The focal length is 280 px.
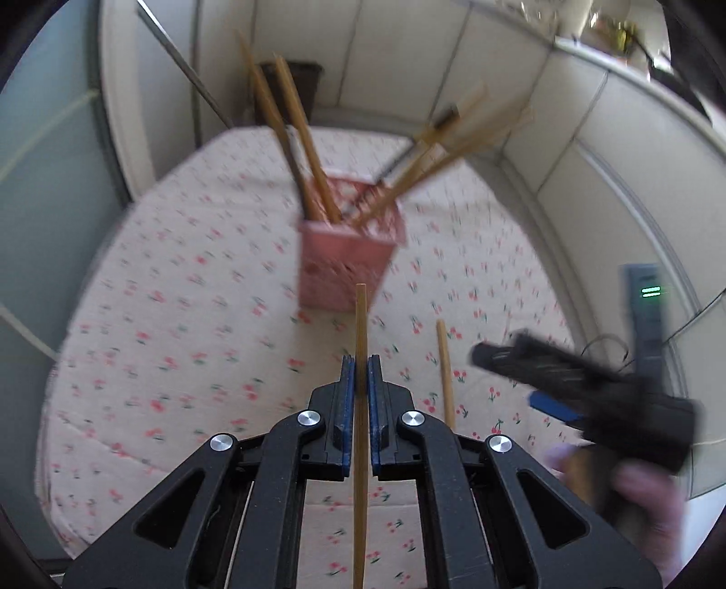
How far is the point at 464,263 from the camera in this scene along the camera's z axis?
0.335 m

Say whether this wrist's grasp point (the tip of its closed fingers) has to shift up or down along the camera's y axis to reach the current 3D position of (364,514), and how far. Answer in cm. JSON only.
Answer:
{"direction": "down", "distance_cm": 6.6}

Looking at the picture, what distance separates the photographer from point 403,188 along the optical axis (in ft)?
0.643

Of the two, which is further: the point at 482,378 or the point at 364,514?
the point at 482,378

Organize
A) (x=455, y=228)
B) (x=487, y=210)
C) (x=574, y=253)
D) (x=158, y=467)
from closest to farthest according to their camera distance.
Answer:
1. (x=158, y=467)
2. (x=455, y=228)
3. (x=487, y=210)
4. (x=574, y=253)

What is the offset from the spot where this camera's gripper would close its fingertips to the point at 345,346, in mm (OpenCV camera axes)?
(-15, 10, 112)

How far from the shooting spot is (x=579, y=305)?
0.710 m

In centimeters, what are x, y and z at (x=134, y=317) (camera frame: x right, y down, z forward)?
(-22.3, 2.1, 20.7)

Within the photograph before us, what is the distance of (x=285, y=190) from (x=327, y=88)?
3.010ft

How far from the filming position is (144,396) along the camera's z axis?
0.567 ft

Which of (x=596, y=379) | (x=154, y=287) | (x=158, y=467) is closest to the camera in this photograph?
(x=596, y=379)

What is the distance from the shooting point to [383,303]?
0.908 ft

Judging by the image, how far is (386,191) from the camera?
0.201 metres

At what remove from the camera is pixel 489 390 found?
245 millimetres

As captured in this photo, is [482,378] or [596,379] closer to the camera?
[596,379]

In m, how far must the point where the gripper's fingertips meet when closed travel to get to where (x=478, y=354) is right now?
0.094

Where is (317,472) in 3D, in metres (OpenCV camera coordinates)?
(-0.012, 0.047, 0.063)

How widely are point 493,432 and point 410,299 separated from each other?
160 millimetres

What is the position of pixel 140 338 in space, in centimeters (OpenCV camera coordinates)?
(-20.7, 3.9, 19.9)

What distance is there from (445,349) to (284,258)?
0.610 feet

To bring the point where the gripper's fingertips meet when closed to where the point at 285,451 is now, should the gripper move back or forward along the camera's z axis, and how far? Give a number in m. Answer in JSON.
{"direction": "back", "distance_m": 0.069}

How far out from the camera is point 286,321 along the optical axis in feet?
0.801

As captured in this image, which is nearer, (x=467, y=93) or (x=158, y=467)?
(x=158, y=467)

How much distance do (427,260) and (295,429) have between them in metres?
0.281

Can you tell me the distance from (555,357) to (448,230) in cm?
27.8

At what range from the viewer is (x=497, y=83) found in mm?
832

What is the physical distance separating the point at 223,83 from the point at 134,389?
3.156ft
